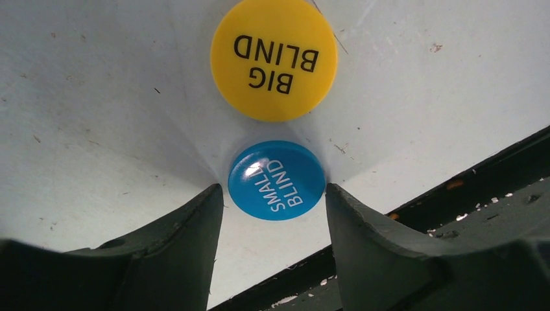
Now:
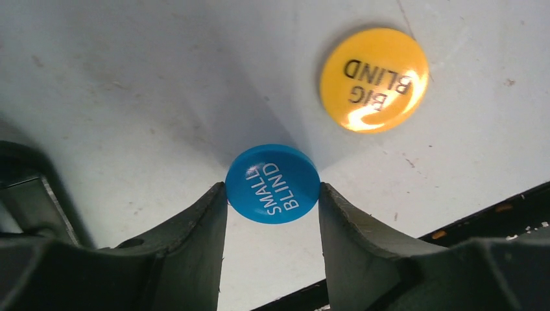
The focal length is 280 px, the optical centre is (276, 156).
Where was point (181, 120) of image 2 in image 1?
[66, 124]
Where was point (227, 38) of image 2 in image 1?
[87, 22]
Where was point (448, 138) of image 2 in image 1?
[377, 117]
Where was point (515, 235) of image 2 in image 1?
[466, 214]
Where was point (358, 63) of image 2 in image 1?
[250, 39]
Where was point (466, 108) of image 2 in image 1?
[392, 81]
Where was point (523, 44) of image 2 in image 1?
out of view
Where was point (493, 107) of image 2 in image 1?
[423, 78]
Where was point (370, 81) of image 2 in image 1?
[268, 61]
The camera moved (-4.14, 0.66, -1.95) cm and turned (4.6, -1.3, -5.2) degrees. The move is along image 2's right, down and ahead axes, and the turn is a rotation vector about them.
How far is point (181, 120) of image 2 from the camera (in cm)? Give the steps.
In image 1: (66, 124)
Lens distortion: small
Corrected for the turn = (66, 124) rotated by (-4.6, 1.3, 5.2) degrees = (80, 129)
Parallax in x = 80 − 181 = -101 px
Pixels from centre = 80 − 276 = -196 px
Depth = (focal length × move right − pixels from centre × move ahead) / parallax = (280 × (-4.14) − (-196) × (-1.95)) / (-101) = (-1159.2 − 382.2) / (-101) = -1541.4 / (-101) = 15.3 cm
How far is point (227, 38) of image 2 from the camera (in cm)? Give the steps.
In image 1: (87, 22)
Lens distortion: small
Corrected for the turn = (87, 22) rotated by (-4.6, 1.3, 5.2) degrees = (114, 35)
Parallax in x = 114 − 227 = -113 px
Pixels from centre = 114 − 276 = -162 px
Depth = (focal length × move right − pixels from centre × move ahead) / parallax = (280 × (-4.14) − (-162) × (-1.95)) / (-113) = (-1159.2 − 315.9) / (-113) = -1475.1 / (-113) = 13.1 cm
